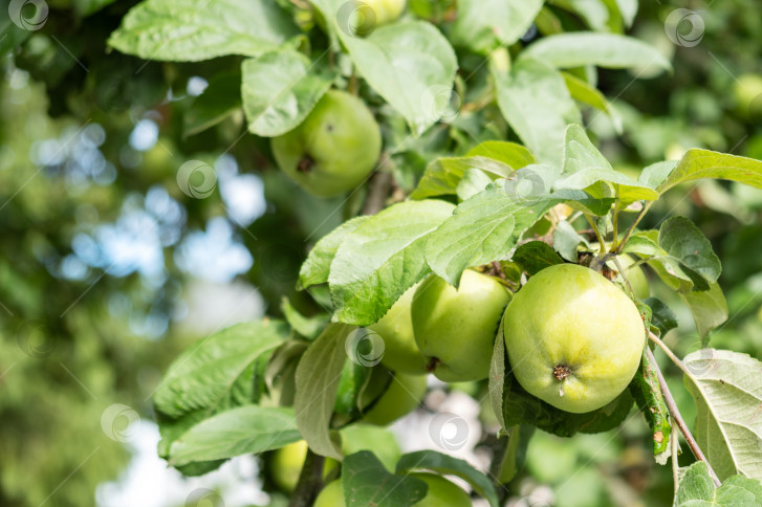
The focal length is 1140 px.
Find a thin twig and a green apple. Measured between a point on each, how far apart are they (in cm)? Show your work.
Thin twig: at (678, 416), depth ≈ 53.4 cm
Green apple: at (573, 337), depth ≈ 51.4 cm
Difference across the image ≈ 6.4 cm
Depth difference = 53.4 - 51.4 = 2.0 cm
Straight-line distance = √(difference across the image² + depth difference²) = √(6.4² + 2.0²) = 6.7 cm
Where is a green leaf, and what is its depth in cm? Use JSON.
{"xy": [748, 424], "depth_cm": 56.4}
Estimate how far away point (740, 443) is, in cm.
56.7
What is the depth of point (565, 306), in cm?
51.3
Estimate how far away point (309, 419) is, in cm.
62.8
